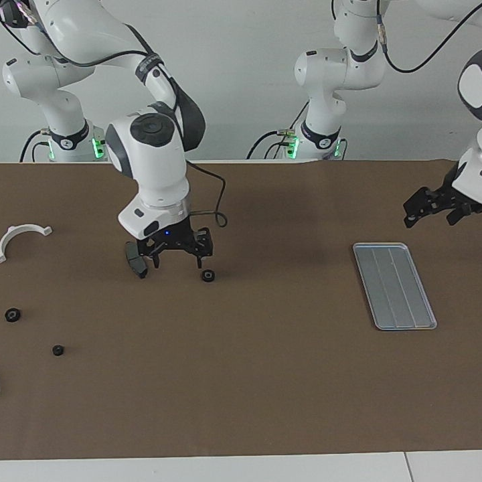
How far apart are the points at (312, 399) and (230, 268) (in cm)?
35.0
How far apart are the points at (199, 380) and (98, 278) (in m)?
0.347
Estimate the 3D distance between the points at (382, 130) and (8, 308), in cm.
183.5
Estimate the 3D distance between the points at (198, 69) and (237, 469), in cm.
146.4
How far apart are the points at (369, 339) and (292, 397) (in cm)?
23.0
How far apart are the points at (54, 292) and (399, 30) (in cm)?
158.3
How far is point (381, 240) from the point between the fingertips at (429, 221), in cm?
27.4
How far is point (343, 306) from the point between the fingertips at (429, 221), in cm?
27.5
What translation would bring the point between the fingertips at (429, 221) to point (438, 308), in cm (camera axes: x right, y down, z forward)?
11.1, 19.7, 16.2
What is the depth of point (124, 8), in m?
1.481
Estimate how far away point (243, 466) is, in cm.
77.1
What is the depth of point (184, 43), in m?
1.599
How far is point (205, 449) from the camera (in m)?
0.786
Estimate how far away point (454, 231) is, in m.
1.106
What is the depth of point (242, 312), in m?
0.955
